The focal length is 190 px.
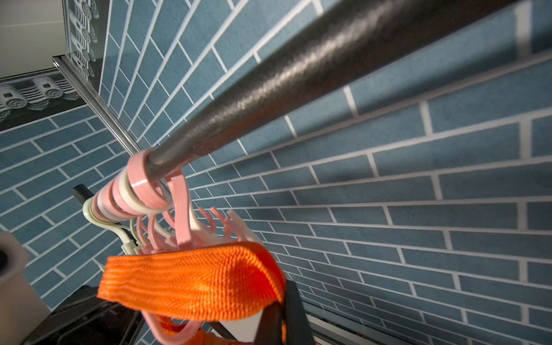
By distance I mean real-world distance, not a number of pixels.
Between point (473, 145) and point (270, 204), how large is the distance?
330 mm

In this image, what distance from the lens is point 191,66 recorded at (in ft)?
1.048

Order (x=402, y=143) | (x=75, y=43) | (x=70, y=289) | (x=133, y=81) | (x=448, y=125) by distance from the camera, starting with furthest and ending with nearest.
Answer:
(x=70, y=289) > (x=75, y=43) > (x=133, y=81) > (x=402, y=143) > (x=448, y=125)

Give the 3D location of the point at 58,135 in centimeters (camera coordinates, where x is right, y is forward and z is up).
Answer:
(-62.3, 54.9, 11.5)

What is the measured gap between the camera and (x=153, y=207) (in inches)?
5.61

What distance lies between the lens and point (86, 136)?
23.16 inches

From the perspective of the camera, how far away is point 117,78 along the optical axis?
47.9 cm

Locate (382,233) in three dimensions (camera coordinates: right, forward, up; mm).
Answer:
(164, 307, -81)

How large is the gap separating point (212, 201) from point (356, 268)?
16.69 inches

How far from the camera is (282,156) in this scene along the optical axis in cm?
32.7

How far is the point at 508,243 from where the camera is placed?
21.8 cm

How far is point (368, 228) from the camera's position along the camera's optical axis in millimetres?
318

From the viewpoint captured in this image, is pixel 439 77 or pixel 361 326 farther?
pixel 361 326

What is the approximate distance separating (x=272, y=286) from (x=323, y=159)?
227 mm

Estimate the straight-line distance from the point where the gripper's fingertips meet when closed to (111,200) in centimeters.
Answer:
16.5

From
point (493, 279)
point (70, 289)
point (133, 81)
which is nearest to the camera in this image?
point (493, 279)

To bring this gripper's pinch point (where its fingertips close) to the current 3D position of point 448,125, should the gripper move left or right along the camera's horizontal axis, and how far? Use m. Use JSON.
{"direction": "right", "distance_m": 0.163}

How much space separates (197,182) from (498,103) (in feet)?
1.973

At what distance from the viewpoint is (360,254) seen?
365 millimetres

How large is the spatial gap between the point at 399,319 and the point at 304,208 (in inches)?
12.35

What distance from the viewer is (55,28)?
0.460 m

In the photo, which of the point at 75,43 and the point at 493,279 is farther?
the point at 75,43

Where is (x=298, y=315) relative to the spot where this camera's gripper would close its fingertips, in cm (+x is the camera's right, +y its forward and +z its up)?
(0.7, -2.4, 0.4)

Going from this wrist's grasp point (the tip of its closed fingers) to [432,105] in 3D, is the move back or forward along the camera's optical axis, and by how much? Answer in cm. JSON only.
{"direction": "forward", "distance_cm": 9.0}

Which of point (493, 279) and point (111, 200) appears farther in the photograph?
point (493, 279)

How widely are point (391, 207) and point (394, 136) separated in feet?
0.335

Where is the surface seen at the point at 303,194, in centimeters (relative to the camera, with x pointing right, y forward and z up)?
(4.6, 35.4, -2.8)
